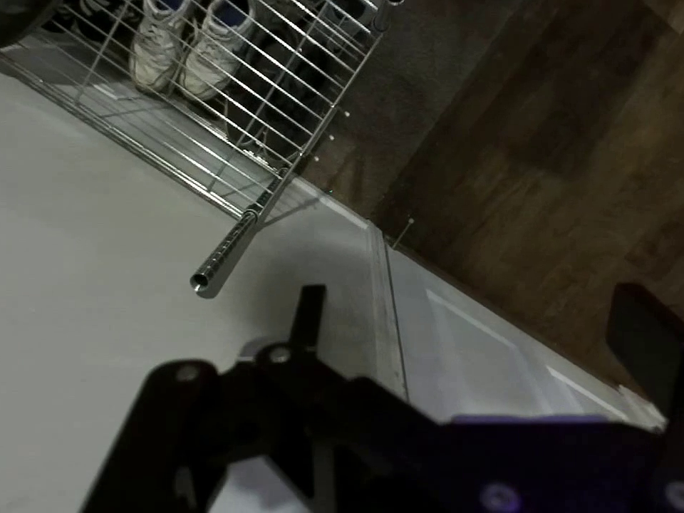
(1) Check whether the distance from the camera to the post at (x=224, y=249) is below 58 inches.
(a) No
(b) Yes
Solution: (b) Yes
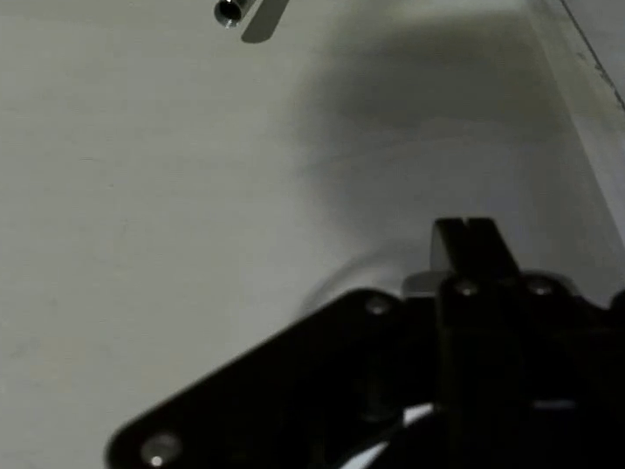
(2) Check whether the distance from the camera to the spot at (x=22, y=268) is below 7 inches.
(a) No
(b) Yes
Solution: (a) No
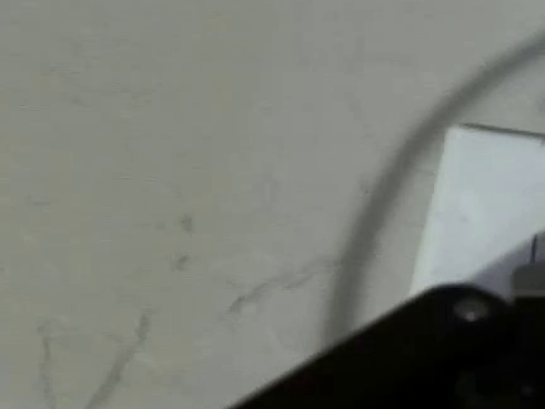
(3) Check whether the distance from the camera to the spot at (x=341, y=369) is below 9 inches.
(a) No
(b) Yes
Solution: (b) Yes
